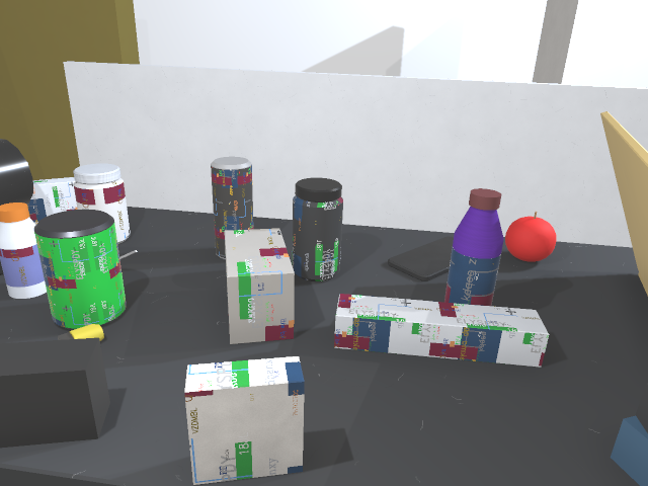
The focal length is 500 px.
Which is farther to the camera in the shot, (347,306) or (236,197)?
(236,197)

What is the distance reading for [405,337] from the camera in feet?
1.622

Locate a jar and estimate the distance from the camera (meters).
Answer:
(103,193), 0.685 meters

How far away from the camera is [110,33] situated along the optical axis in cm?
177.4

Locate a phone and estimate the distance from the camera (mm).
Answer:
[425, 259], 694 mm

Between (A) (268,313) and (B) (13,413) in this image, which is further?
(A) (268,313)

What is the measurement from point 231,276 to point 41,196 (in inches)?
17.13

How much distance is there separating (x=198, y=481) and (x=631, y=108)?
94.0 centimetres

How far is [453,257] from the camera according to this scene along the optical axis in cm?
52.6

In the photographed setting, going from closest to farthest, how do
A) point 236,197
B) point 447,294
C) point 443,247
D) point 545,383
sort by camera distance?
1. point 545,383
2. point 447,294
3. point 236,197
4. point 443,247

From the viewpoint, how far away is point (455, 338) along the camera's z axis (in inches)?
19.23

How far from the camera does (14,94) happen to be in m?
1.914

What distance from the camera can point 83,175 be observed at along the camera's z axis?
673 mm

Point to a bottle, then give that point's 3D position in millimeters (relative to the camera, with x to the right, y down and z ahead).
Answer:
(19, 252), at (-337, 11, 558)

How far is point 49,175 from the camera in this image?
2026 millimetres

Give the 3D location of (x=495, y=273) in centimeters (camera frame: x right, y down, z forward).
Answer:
(17.7, 3.2, 51.9)

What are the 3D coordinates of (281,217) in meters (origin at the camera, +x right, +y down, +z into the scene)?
(-0.091, -0.056, 1.085)

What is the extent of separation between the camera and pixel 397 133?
98.2 centimetres

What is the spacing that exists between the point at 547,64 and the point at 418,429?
1910 mm

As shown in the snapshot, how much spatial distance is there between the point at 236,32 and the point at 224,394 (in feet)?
8.403
